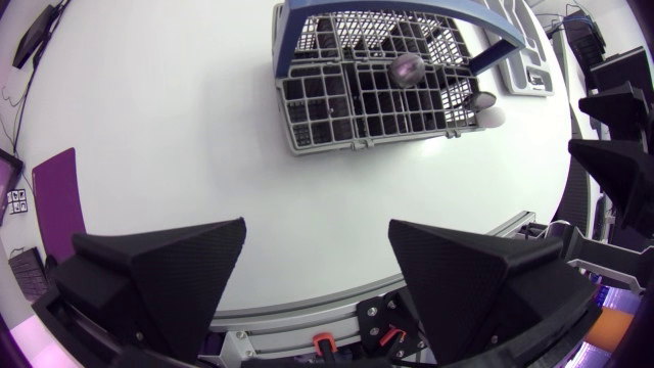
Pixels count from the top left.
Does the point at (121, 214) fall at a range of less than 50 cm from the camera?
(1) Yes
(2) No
(1)
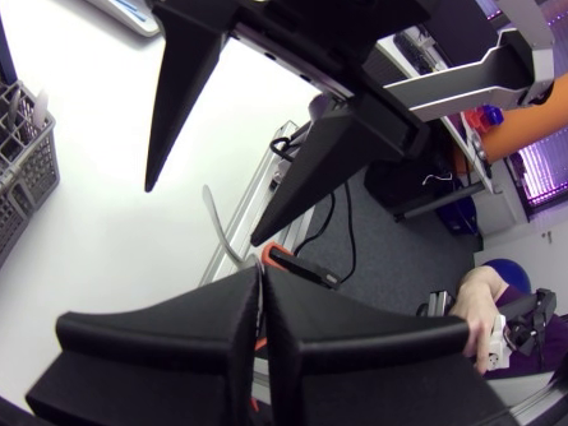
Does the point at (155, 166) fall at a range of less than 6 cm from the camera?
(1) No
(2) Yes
(1)
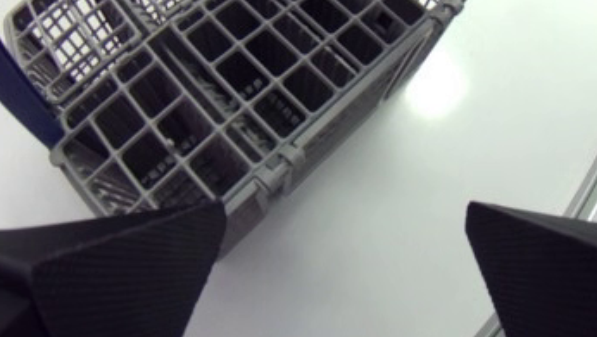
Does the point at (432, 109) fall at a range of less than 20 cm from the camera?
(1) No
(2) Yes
(1)
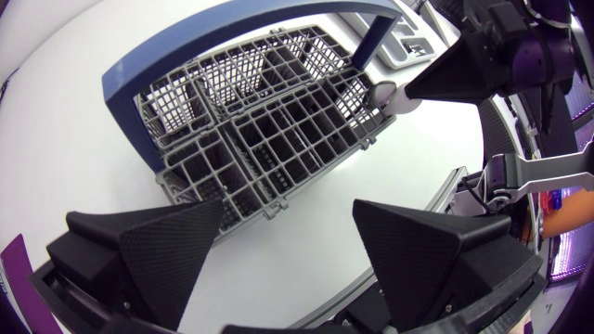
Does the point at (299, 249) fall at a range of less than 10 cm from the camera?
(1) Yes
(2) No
(2)
